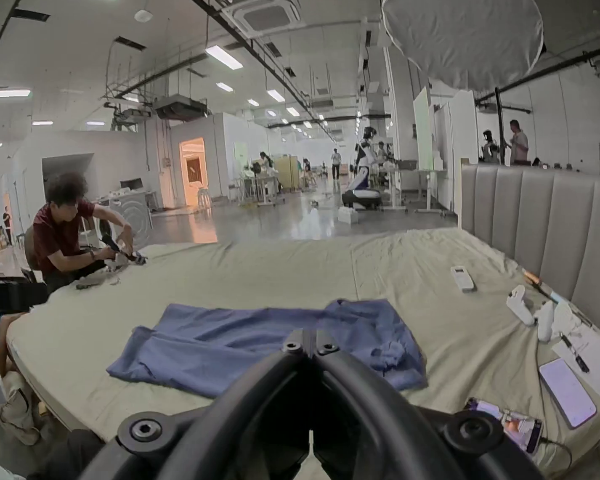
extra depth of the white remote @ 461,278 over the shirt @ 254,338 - 0.4 feet
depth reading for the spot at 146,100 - 18.6 feet
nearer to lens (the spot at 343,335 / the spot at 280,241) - the spot at 343,335
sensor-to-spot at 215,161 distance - 22.8 feet
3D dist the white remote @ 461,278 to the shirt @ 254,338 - 2.0 feet
